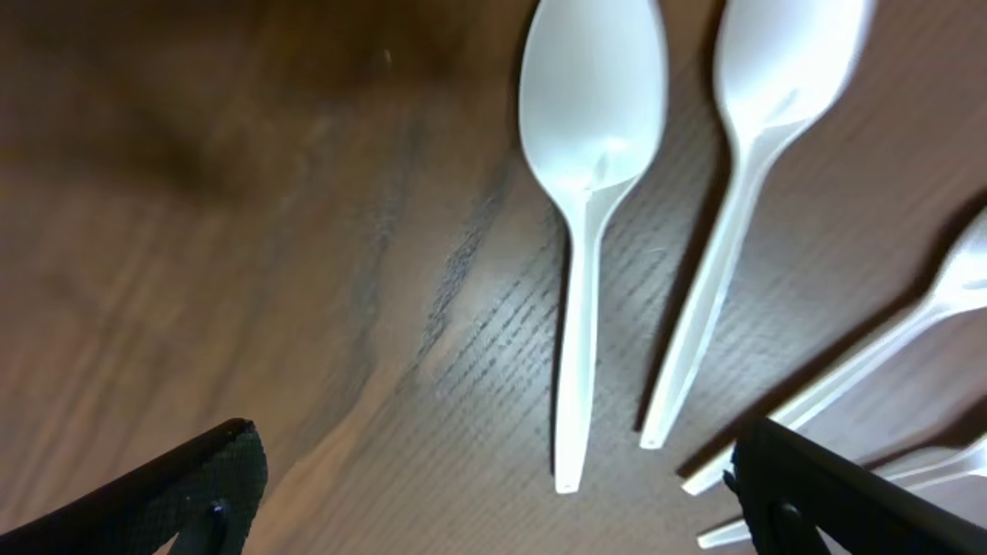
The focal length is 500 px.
Getting the TCP in line with the white spoon @ [594, 68] takes 1.0 inches right and 2.6 inches up.
The pale utensil @ [958, 293] lies roughly 6.6 inches from the fingertips.
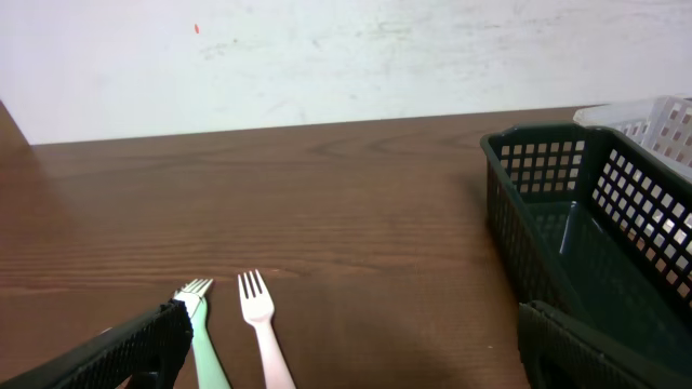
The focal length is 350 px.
The white fork @ [255, 298] lies roughly 9.3 inches from the fingertips.
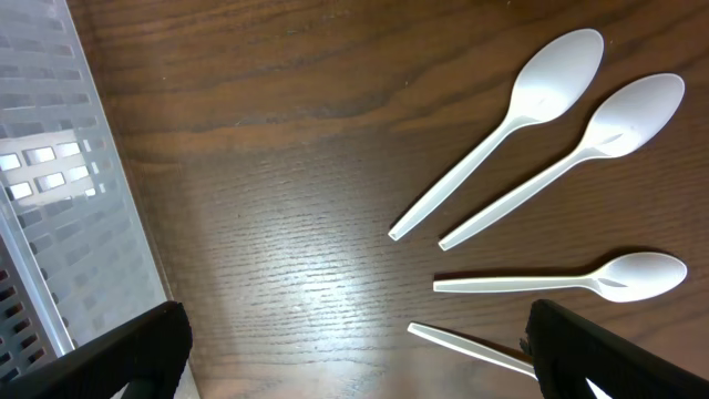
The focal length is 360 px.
The pale utensil @ [640, 275] lies roughly 9.5 inches from the fingertips.
